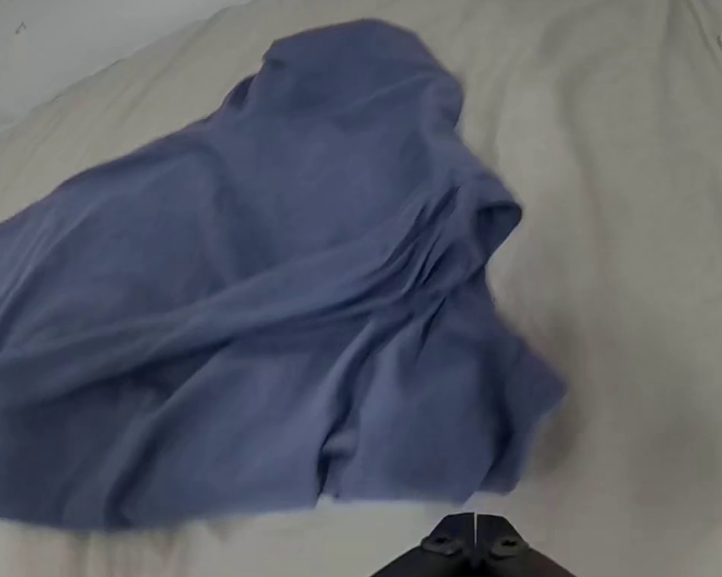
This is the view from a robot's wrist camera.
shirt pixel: column 219, row 305
